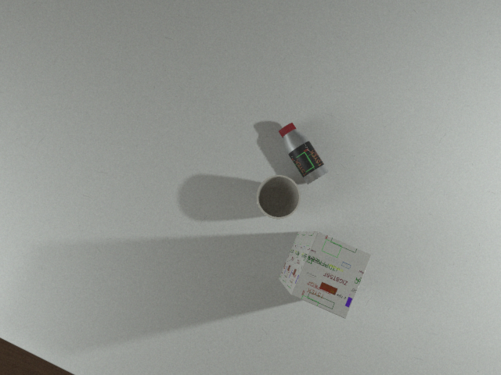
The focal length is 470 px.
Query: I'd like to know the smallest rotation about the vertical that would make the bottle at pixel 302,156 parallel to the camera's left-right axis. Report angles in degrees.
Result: Approx. 58°.
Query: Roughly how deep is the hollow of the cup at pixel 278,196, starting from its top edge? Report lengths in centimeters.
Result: Approx. 7.9 centimetres.
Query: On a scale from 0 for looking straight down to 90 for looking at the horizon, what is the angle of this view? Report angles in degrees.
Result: Approx. 6°.
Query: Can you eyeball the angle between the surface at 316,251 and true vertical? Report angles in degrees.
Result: Approx. 90°.
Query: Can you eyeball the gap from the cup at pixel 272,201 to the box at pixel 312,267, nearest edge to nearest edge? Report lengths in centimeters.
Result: Approx. 3.5 centimetres.
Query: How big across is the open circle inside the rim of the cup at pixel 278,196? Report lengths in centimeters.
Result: Approx. 6.7 centimetres.
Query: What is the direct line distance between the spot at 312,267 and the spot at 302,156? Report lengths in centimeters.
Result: Approx. 25.1 centimetres.
